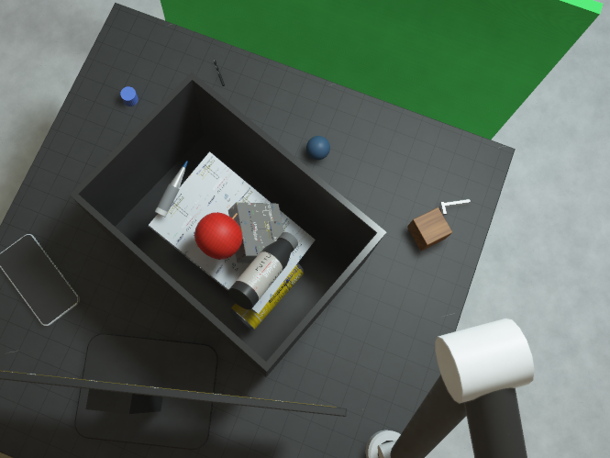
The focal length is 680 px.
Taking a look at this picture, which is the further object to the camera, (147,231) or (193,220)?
(147,231)

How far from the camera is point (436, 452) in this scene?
5.613 ft

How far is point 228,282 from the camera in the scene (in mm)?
1064

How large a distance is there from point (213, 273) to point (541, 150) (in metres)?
1.219

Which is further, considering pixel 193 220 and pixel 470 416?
pixel 193 220

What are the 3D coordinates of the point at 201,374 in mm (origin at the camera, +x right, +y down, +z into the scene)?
(-172, 242, 1117)

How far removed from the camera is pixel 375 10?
128.9 centimetres

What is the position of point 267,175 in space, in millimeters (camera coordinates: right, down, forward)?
(-64, -90, 1150)

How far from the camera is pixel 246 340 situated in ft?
3.748

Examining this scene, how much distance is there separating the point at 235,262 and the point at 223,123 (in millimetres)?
226

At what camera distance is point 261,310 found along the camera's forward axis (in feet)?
3.640

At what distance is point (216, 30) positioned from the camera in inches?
62.35

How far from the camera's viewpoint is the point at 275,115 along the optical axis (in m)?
1.250

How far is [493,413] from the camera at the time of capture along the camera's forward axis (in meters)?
0.527

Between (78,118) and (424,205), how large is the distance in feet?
2.127

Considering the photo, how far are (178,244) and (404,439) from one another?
44.8cm

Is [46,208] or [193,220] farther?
[46,208]
